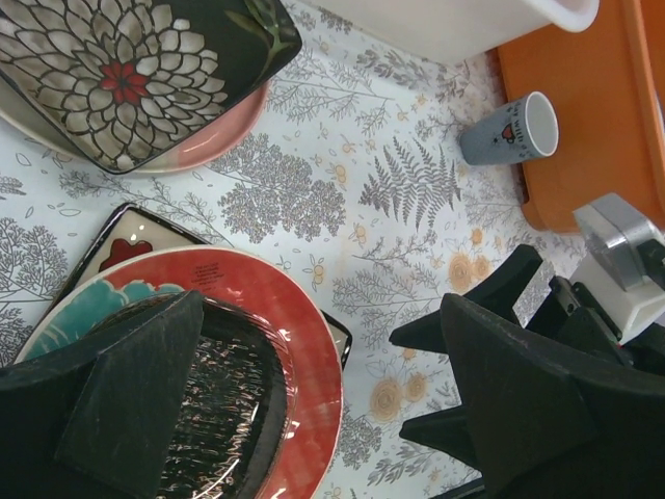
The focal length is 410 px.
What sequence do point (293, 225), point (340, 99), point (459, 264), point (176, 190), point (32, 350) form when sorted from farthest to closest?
1. point (459, 264)
2. point (340, 99)
3. point (293, 225)
4. point (176, 190)
5. point (32, 350)

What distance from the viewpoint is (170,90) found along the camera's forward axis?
0.275m

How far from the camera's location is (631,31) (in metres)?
0.392

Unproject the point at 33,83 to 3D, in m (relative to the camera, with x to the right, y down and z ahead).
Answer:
(-0.161, -0.094, 0.223)

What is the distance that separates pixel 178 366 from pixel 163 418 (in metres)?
0.016

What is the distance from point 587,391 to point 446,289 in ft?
1.302

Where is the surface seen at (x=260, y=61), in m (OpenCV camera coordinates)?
(-0.049, -0.145, 0.307)

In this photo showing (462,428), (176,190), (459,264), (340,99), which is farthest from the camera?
(459,264)

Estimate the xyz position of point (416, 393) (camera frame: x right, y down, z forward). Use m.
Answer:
(0.094, 0.143, 0.415)

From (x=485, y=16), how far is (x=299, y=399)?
0.363m

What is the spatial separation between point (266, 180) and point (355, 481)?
0.278 meters

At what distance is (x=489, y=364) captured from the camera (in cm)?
10.6

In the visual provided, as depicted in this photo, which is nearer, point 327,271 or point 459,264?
point 327,271

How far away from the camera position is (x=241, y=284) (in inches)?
11.17

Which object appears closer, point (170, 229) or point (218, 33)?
point (170, 229)

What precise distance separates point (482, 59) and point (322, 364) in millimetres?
449

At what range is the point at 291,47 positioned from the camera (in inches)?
12.39

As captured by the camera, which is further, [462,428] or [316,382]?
[316,382]

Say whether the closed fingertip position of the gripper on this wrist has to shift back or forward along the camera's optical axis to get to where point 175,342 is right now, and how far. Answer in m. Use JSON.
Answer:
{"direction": "back", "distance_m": 0.024}

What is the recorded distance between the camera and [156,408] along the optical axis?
0.366ft

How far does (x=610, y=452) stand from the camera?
2.46 inches

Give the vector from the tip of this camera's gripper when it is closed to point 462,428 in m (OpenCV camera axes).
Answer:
(0.082, 0.085, 0.087)

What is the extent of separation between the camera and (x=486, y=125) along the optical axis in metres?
0.449

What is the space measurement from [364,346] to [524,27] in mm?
330

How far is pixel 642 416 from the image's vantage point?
56 mm

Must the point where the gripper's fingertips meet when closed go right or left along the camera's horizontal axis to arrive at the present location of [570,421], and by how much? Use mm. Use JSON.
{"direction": "right", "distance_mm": 45}

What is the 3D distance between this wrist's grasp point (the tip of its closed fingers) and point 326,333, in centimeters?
16.8
